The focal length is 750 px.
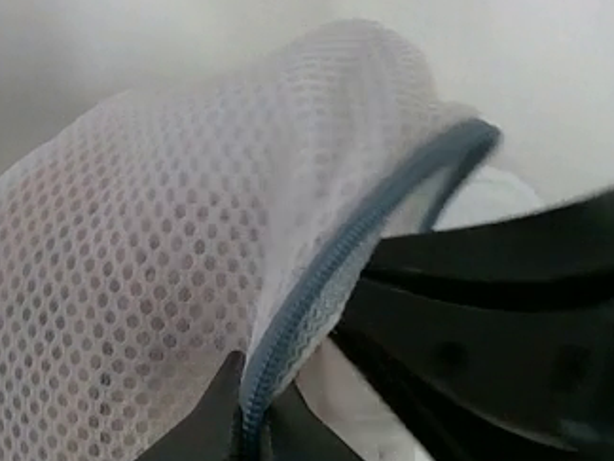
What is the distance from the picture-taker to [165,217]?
0.158 metres

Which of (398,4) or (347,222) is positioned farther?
(398,4)

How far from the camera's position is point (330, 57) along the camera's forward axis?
0.171m

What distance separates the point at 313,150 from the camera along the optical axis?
0.147 m

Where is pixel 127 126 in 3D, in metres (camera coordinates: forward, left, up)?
(0.181, 0.044, 0.025)

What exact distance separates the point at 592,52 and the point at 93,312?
0.325m

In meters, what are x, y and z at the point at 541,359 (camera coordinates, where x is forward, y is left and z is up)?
(0.130, -0.040, -0.022)

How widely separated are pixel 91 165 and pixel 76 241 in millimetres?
21

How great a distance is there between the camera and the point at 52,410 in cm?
16.4

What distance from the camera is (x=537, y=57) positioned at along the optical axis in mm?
370

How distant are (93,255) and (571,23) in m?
0.307

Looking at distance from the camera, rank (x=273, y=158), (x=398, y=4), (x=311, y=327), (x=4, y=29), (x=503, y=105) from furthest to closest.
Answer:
(x=503, y=105) > (x=398, y=4) > (x=4, y=29) > (x=273, y=158) > (x=311, y=327)

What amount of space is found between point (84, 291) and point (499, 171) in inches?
9.45

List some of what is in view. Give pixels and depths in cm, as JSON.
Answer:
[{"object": "laundry bag", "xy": [144, 270], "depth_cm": 15.7}]

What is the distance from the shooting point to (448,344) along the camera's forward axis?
0.148m

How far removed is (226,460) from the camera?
0.088 metres

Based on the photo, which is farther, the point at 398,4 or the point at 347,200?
the point at 398,4

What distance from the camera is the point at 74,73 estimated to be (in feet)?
0.761
